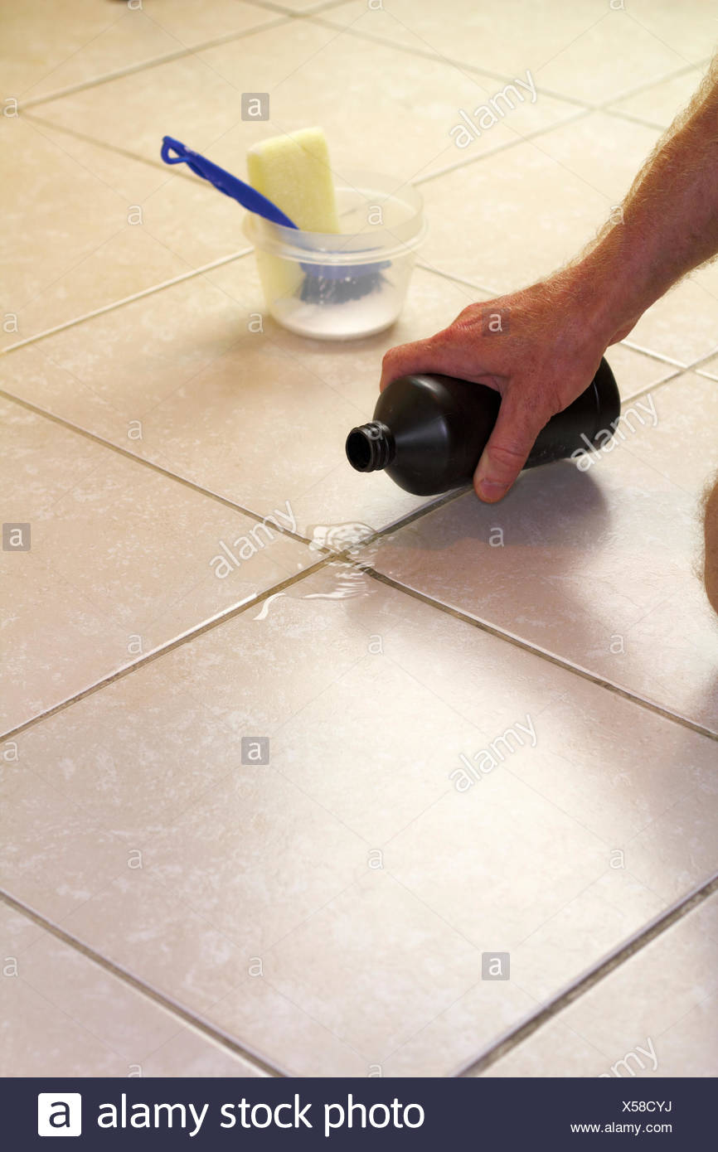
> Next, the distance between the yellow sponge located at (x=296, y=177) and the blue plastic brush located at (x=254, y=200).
0.04 metres.
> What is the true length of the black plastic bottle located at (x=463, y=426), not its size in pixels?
0.19 metres.
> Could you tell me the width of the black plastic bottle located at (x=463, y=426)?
0.07 metres.
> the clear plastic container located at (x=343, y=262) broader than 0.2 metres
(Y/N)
N.
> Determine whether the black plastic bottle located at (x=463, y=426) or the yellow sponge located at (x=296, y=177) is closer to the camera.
The black plastic bottle.
